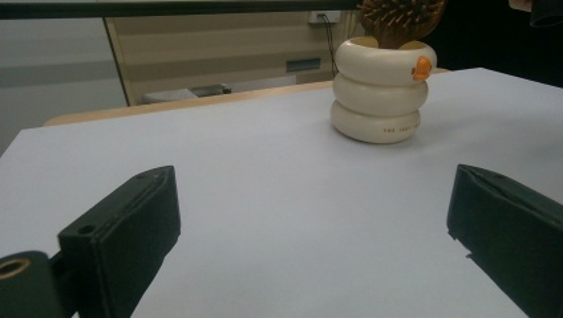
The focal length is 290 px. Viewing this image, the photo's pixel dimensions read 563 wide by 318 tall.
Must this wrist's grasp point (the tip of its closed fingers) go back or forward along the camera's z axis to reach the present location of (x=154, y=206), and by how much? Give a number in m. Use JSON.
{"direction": "back", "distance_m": 0.039}

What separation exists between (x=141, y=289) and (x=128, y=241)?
0.047ft

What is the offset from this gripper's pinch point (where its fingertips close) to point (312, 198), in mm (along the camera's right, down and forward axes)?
(16, 25, 124)

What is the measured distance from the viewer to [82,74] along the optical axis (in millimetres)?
1152

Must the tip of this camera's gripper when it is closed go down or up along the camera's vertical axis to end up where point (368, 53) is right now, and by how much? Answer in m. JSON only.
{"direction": "up", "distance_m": 0.110}

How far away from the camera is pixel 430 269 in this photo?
0.179 meters

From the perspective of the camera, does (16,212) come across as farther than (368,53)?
No

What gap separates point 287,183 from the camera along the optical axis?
254mm

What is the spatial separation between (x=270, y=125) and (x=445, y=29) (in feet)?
3.932

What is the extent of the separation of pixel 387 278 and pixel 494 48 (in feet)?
3.764

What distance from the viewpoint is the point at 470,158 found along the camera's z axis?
0.294 m

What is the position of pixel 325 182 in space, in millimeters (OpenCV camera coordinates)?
(39, 20, 257)

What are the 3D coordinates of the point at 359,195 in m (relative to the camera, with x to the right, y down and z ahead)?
(0.065, 0.030, 0.242)

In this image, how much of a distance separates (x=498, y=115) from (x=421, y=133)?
141mm

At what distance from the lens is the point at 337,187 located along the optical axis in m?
0.251

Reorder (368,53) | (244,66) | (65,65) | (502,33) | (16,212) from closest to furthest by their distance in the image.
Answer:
(16,212), (368,53), (502,33), (65,65), (244,66)

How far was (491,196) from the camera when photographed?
7.5 centimetres

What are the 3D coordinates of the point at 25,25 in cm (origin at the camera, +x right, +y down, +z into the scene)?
(-90.1, -47.1, 101.0)

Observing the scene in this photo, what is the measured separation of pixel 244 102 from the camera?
0.424m

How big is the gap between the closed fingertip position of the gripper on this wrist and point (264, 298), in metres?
0.088

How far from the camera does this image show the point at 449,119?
379mm

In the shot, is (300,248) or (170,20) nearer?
(300,248)

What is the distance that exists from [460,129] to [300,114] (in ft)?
0.655

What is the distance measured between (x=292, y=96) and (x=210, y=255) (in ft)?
1.034

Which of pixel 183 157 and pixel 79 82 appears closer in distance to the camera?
pixel 183 157

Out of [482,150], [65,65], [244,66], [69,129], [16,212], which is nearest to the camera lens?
[16,212]

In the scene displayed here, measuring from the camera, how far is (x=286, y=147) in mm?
309
